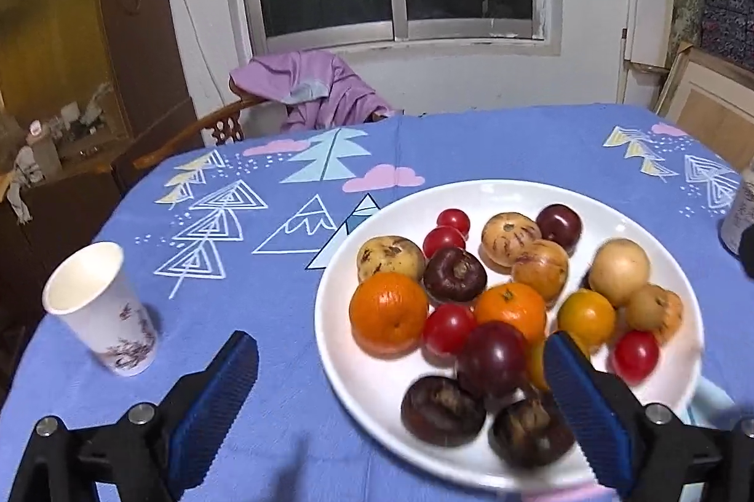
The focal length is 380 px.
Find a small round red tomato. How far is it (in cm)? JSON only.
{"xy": [451, 324], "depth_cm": 19.9}
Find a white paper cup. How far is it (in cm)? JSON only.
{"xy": [85, 307], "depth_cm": 17.1}
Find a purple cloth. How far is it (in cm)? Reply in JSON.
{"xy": [321, 94], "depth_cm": 95.4}
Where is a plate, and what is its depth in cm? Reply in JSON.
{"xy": [369, 385], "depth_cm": 20.0}
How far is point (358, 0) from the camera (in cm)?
119.8
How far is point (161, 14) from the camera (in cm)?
92.2
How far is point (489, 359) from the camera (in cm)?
16.7
